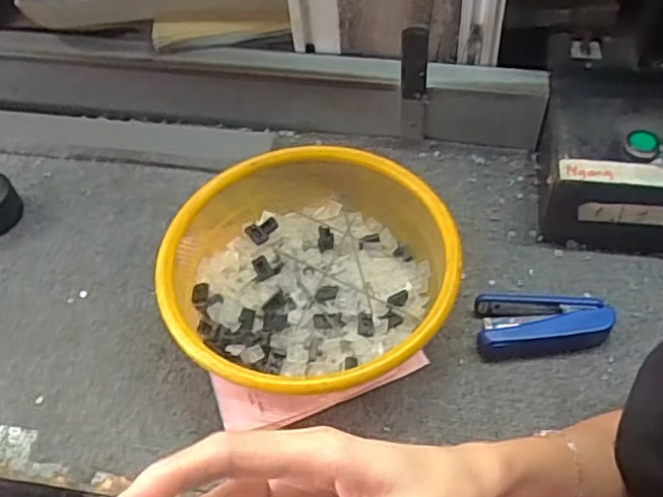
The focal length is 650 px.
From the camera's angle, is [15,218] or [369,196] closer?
[369,196]

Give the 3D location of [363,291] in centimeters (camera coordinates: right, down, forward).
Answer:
(2.8, 3.7, 55.0)

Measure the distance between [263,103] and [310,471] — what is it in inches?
19.97

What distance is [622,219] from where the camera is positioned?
553 mm

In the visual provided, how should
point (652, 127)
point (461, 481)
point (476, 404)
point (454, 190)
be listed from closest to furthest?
1. point (461, 481)
2. point (476, 404)
3. point (652, 127)
4. point (454, 190)

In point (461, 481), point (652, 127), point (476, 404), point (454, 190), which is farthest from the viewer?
point (454, 190)

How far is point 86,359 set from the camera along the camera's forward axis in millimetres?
552

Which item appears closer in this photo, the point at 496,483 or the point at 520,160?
the point at 496,483

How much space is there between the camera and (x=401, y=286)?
55.1 centimetres

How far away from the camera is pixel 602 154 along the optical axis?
0.549m

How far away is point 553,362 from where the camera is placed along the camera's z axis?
519 millimetres

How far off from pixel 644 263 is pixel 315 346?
30.6cm

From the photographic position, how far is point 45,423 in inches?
20.57

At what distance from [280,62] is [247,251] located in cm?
20.3

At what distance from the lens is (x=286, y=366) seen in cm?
50.3

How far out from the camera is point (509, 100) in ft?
2.004

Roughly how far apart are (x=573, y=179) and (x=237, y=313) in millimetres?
304

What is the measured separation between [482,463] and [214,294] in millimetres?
322

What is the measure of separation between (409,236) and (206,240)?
18.0 centimetres

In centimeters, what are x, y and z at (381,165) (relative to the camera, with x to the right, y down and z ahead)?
(4.4, -7.2, 56.5)

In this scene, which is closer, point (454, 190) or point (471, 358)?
point (471, 358)

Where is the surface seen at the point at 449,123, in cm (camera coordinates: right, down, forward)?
(11.9, -12.7, 64.9)

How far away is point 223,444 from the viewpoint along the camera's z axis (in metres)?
0.230
